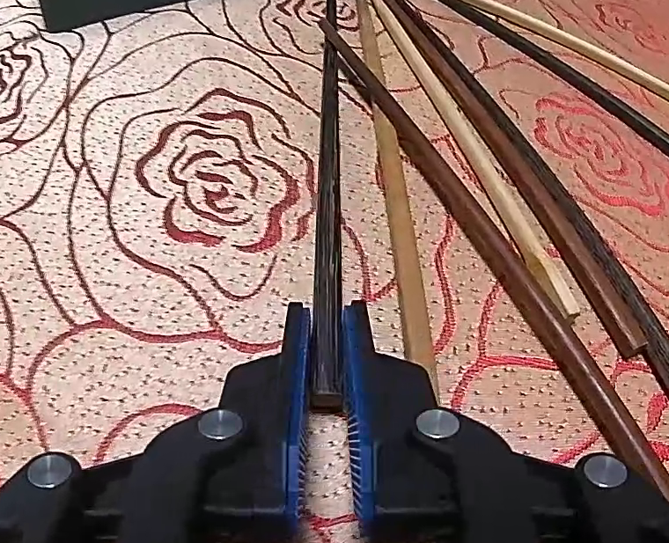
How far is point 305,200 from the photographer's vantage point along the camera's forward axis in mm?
167

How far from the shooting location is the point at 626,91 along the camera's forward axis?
21.7cm

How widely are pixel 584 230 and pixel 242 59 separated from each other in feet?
0.503

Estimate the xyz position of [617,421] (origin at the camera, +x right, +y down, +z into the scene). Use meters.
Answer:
(0.071, 0.040, 0.121)

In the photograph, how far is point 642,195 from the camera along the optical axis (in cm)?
17.5

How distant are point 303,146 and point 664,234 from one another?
0.430ft

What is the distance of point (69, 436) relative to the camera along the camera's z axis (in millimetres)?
117

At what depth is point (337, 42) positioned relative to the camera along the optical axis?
0.222 meters

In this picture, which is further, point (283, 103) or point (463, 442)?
point (283, 103)

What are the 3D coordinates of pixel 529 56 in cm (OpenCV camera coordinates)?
(9.2, -9.7, 22.7)

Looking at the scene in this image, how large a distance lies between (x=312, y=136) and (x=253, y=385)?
0.113 meters

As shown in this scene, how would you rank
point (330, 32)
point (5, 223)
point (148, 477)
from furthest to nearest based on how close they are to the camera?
point (330, 32) → point (5, 223) → point (148, 477)

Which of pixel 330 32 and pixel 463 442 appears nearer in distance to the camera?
pixel 463 442

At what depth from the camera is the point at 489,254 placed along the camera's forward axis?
6.05 inches

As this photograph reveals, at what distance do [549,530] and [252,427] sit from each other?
0.049 meters

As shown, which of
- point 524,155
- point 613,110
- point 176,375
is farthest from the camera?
point 613,110

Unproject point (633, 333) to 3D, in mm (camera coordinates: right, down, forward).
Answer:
(83, 20, 135)

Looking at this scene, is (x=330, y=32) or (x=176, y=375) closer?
(x=176, y=375)

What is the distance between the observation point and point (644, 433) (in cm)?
12.2

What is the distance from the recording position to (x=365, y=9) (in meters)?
0.246

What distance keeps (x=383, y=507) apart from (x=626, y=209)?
0.484ft

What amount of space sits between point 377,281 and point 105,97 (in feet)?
0.446

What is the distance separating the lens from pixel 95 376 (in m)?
0.128
